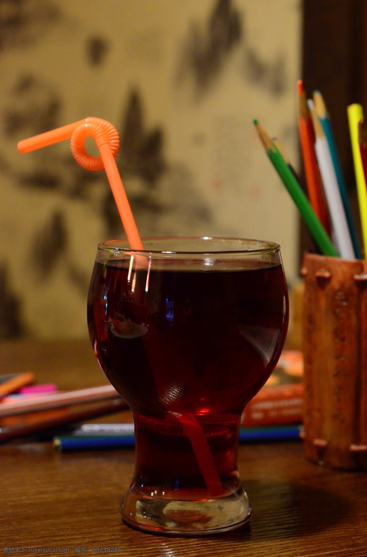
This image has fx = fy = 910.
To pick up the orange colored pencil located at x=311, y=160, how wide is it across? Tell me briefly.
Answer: Somewhere near 0.007 meters.
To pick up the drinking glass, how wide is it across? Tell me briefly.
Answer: Somewhere near 0.075 meters.
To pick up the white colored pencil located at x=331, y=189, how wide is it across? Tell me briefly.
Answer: Somewhere near 0.007 meters.
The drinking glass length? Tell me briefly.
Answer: 0.130 meters.
